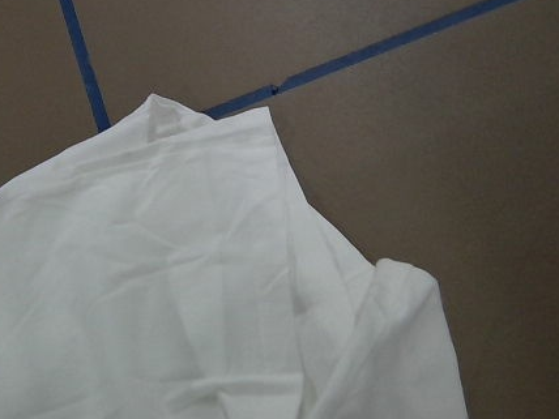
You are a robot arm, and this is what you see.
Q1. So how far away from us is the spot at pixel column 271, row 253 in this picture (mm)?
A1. The depth is 381 mm.

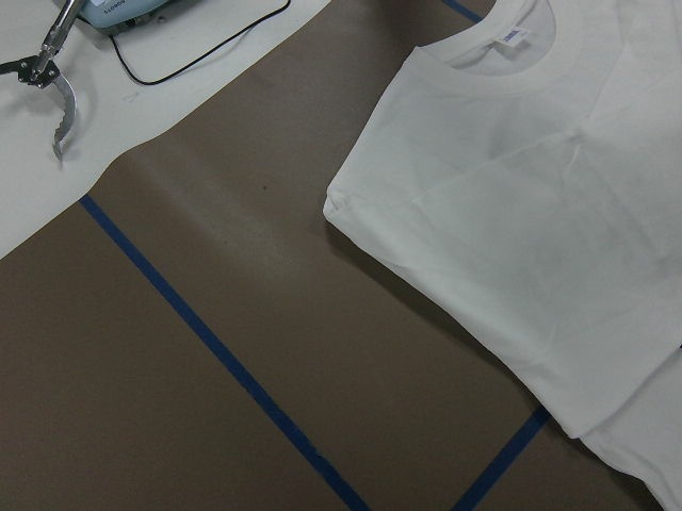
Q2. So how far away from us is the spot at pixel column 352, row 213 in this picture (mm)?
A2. The depth is 417 mm.

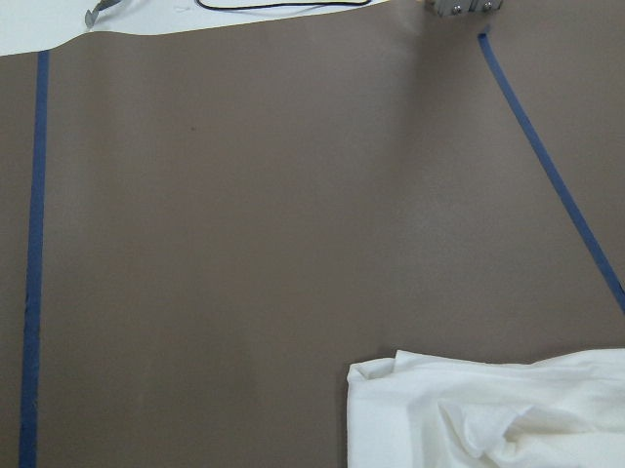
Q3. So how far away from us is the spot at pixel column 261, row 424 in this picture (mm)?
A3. The depth is 275 mm.

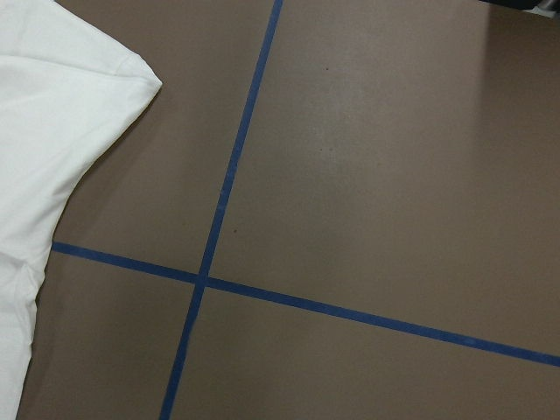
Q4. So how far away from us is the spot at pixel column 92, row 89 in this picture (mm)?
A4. The depth is 446 mm.

